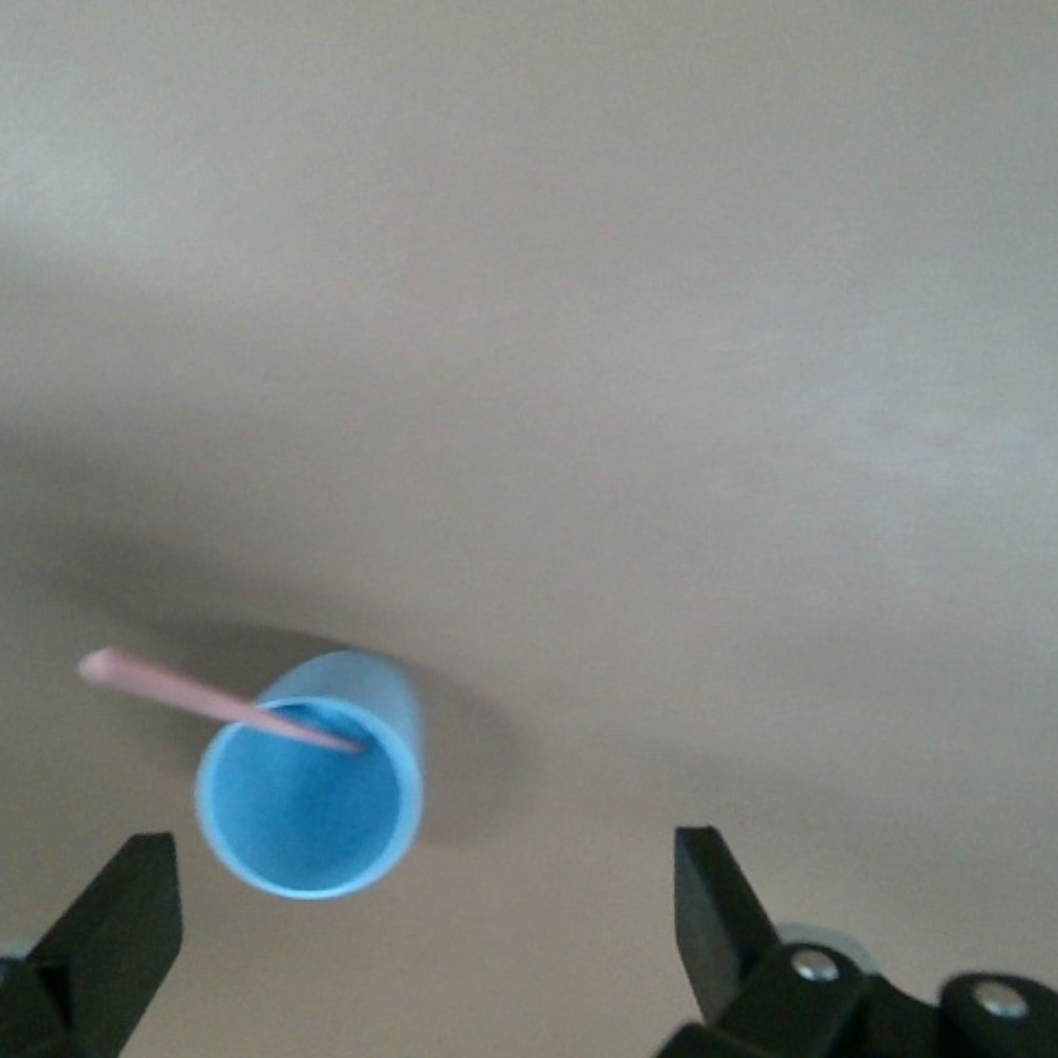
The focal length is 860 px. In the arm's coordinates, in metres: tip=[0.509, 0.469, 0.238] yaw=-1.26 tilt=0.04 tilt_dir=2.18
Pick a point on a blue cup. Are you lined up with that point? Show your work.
Blue cup: at (314, 776)
Where the gripper would land: (482, 593)
Gap right in the picture: about -0.072 m
Gap up in the picture: about -0.071 m
Picture right, in the arm's axes = (cos(yaw), sin(yaw)) = (cos(-1.26), sin(-1.26)) = (0.306, -0.952)
Picture up, in the arm's axes = (-sin(yaw), cos(yaw)) = (0.952, 0.306)
Move = gap right * picture right + gap up * picture up = -0.072 * (0.306, -0.952) + (-0.071) * (0.952, 0.306) = (-0.090, 0.047) m
New position = tip + move = (0.509, 0.469) + (-0.090, 0.047) = (0.419, 0.516) m
Length of the move = sqrt((-0.090)^2 + 0.047^2) = 0.102 m
Lined up (within 0.02 m)? 0.102 >= 0.02, so no
